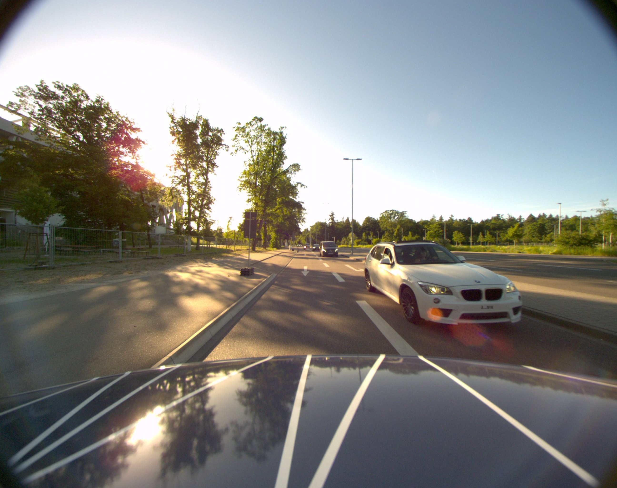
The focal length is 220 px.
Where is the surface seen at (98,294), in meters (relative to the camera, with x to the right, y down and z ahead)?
(-6.27, 1.43, 6.44)

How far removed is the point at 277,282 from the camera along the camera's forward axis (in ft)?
32.4

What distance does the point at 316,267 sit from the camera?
50.1ft

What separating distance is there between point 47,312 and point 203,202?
108 feet

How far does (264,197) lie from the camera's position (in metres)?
34.3

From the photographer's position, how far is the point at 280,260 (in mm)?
22075

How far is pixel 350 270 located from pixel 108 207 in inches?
1225

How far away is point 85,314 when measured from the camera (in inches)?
184

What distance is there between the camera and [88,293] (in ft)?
21.2

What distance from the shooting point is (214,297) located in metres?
6.31

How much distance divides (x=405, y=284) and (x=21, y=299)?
9.64 metres

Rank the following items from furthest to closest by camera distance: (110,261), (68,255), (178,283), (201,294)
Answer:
(68,255)
(110,261)
(178,283)
(201,294)

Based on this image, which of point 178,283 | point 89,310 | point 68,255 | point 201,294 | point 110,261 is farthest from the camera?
point 68,255

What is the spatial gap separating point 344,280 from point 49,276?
12336mm

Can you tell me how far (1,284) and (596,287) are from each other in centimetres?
1988

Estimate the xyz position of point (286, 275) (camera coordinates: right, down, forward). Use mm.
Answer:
(-1314, 1628, 12341)

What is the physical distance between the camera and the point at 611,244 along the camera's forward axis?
19.7m

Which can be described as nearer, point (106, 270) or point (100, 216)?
point (106, 270)

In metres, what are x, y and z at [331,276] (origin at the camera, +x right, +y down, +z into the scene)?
(1.14, 1.54, 11.17)

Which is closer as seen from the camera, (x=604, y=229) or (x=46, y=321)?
(x=46, y=321)

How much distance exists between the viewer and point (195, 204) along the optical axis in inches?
1284

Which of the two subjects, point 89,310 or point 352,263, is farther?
point 352,263

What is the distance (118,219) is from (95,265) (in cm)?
1600
